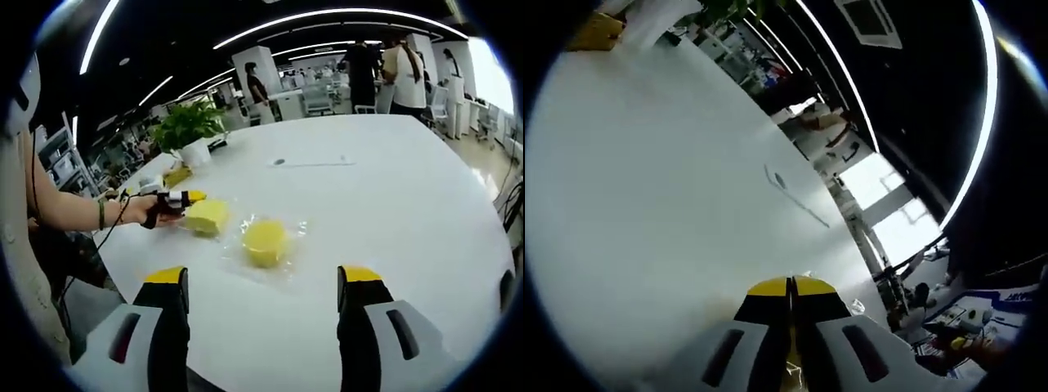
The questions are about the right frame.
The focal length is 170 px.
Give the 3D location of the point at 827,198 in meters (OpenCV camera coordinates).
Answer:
(0.197, 0.015, 0.883)

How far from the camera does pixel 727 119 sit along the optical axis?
0.321 metres

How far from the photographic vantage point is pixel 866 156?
18.853 feet

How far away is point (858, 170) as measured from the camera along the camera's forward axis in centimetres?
569.4

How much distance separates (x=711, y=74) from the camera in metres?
0.409

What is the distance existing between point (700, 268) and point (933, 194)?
4690 millimetres

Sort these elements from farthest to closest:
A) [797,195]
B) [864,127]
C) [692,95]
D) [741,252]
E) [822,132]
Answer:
1. [864,127]
2. [822,132]
3. [797,195]
4. [692,95]
5. [741,252]

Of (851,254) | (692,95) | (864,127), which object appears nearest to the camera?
(692,95)

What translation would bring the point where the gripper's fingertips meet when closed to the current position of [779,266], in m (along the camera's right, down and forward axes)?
(-0.011, 0.033, 0.071)

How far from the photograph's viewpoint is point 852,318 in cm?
5.3

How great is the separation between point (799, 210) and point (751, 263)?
9.27 inches

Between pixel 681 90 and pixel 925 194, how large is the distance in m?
5.795

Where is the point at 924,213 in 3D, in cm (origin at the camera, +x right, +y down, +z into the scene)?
(394.6, 51.3, 389.8)

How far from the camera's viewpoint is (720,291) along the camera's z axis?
0.359ft

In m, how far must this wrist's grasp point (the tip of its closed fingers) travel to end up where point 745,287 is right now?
0.048

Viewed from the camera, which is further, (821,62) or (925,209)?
(821,62)

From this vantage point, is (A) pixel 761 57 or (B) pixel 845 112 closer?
(B) pixel 845 112

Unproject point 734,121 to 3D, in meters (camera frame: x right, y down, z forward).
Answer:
(-0.124, -0.165, 0.344)

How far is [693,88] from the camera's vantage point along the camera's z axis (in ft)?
0.830

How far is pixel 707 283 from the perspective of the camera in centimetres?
10.5

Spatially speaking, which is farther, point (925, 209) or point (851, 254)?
point (925, 209)

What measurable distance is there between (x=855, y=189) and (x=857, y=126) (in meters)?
2.580

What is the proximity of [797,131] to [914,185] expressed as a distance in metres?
4.629

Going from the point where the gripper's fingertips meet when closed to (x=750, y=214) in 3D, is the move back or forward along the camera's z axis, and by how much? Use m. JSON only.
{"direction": "forward", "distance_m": 0.087}

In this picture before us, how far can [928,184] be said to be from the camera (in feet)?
10.716

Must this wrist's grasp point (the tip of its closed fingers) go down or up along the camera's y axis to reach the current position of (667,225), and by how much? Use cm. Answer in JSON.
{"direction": "up", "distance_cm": 2.9}

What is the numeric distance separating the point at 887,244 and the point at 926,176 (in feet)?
7.127
